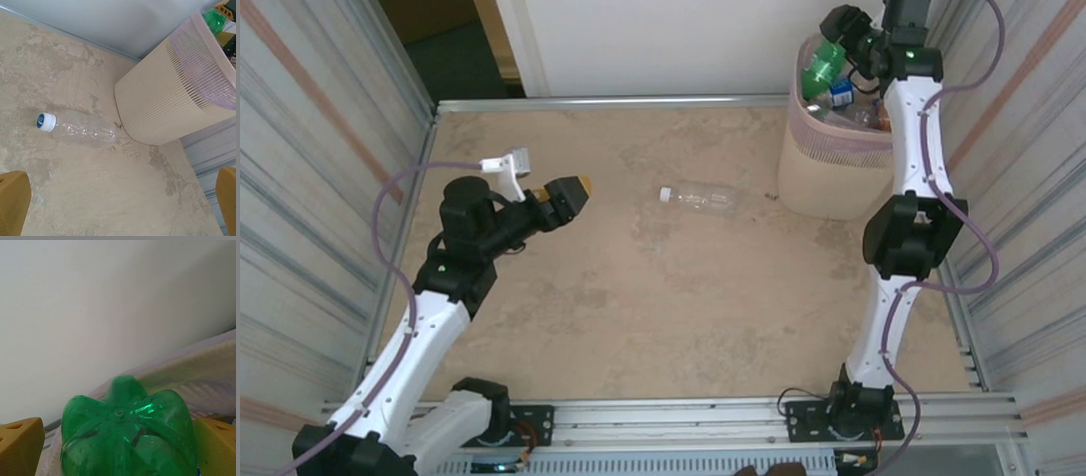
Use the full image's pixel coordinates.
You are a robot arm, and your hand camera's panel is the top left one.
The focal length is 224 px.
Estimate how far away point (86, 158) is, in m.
0.448
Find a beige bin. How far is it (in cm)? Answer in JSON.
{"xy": [167, 98], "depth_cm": 49.5}
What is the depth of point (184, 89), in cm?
47.0
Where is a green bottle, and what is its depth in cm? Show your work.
Position in the image: (216, 18)
Edges: (208, 10), (222, 29)
Span in the image = √((222 − 208)² + (29 − 10)²) = 24 px
Physical span ≈ 5.8 cm
Depth = focal length × physical span ÷ span in the image = 224 × 5.8 ÷ 24 = 54.1 cm
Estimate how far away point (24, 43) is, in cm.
48.9
